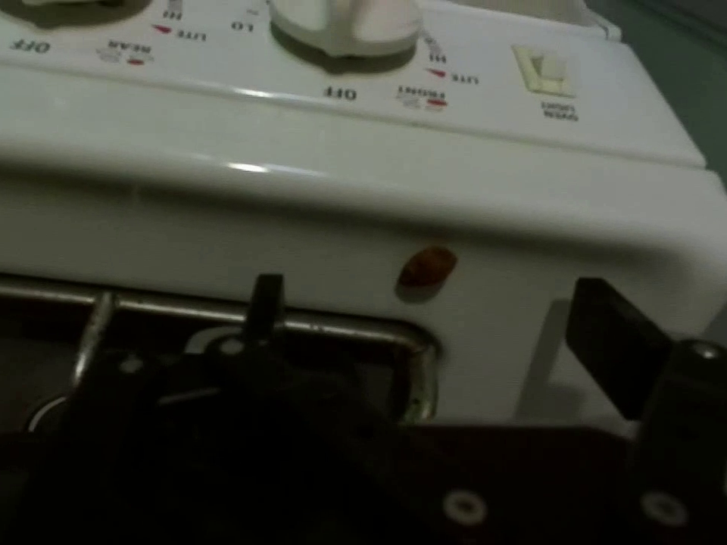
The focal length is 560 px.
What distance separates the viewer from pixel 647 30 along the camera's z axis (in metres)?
0.278

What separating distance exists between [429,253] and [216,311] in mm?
66

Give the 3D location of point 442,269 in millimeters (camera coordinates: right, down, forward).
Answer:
(22, -1, 158)

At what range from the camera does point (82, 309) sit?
0.162 metres

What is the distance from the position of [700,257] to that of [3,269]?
19.6 centimetres

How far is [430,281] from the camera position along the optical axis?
0.161 meters

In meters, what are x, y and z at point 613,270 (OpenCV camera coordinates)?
(0.070, -0.001, 0.161)

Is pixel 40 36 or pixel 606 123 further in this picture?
pixel 606 123

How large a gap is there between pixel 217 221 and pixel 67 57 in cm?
6.4

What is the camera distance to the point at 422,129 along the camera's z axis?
0.162 meters

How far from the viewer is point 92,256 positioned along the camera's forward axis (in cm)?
15.3

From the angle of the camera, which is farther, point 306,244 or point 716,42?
point 716,42

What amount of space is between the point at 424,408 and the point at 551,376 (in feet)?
0.166

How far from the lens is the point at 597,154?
171 mm

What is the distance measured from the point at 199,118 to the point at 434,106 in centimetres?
7.0

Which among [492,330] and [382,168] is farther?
[492,330]

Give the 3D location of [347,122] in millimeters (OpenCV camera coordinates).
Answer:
(-5, -43, 158)

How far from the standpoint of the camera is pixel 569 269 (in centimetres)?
16.0

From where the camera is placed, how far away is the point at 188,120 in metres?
0.144

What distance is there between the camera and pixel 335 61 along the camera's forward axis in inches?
6.93

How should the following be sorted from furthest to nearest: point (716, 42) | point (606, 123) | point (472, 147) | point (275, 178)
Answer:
1. point (716, 42)
2. point (606, 123)
3. point (472, 147)
4. point (275, 178)

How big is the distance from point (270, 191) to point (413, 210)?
3.7 cm

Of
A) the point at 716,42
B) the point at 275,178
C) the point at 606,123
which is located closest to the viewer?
the point at 275,178
